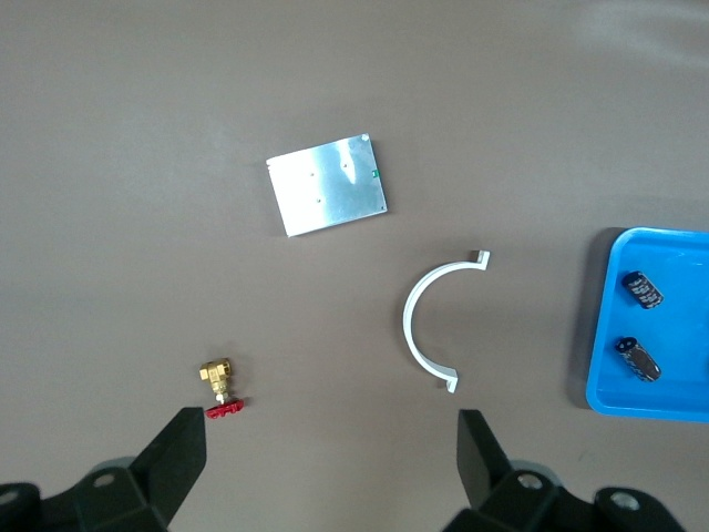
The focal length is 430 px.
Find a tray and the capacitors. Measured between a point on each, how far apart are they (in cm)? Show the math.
Tray: pixel (678, 328), depth ≈ 60.7 cm
Capacitors: pixel (639, 359), depth ≈ 58.6 cm
Offset in the image plane ≈ 8.0 cm
Depth offset = 60.7 − 58.6 = 2.1 cm
Distance = √(offset in the image plane² + depth offset²) = √(8.0² + 2.1²) = 8.3 cm
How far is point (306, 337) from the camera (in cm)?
60.1
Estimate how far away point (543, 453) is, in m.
0.64
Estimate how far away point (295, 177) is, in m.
0.53
